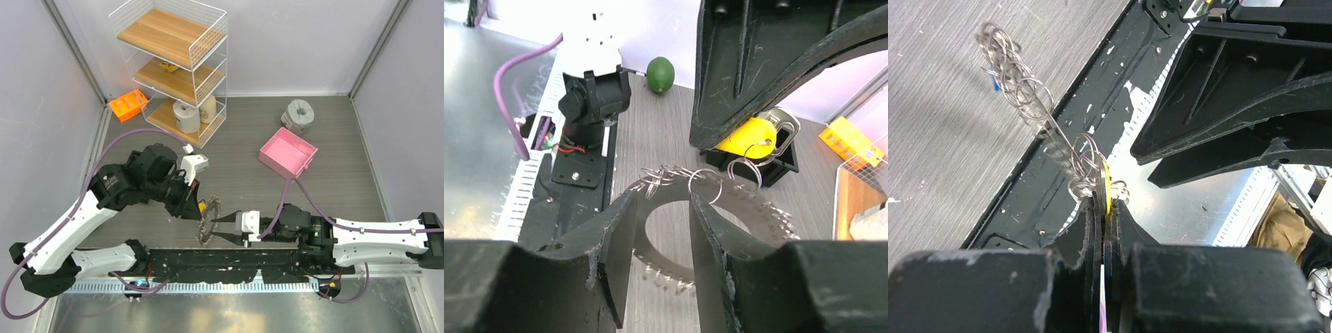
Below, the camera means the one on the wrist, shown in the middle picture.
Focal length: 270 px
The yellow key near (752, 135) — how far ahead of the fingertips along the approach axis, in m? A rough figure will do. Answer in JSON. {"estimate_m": 0.03}
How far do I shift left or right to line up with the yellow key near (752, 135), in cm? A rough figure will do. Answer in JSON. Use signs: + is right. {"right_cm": 5}
